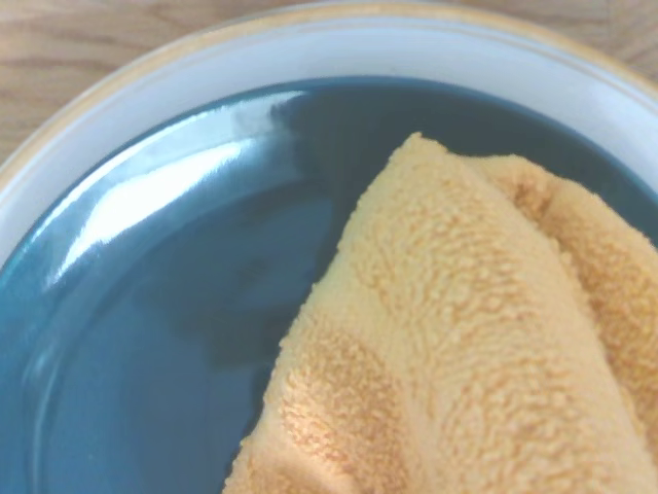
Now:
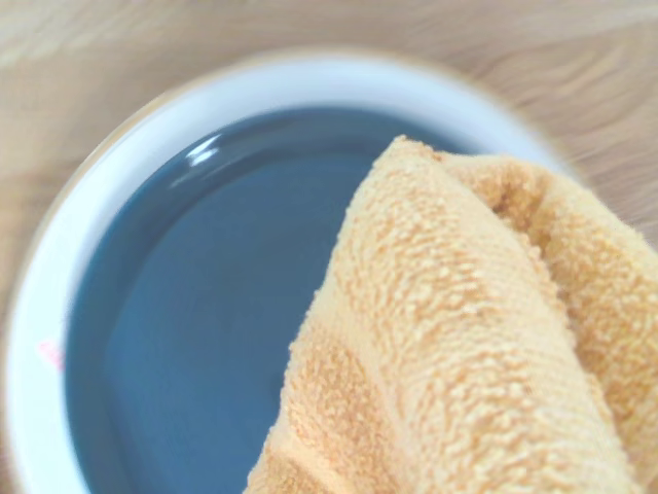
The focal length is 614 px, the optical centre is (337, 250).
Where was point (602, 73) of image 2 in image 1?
out of view
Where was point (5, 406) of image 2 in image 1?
out of view
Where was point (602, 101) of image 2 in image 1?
out of view
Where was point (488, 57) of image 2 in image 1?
out of view
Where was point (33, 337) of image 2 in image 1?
out of view
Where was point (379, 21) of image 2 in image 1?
out of view
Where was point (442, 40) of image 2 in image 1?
out of view
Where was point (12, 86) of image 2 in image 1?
out of view
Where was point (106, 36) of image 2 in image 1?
out of view
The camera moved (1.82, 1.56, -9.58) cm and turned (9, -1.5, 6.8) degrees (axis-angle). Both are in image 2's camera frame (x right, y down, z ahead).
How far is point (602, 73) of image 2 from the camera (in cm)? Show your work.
Same point in image 1: out of view, so can't triangulate
Depth by eye ≈ 27.4 cm
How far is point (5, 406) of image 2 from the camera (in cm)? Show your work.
Same point in image 1: out of view, so can't triangulate
Depth by eye ≈ 26.4 cm
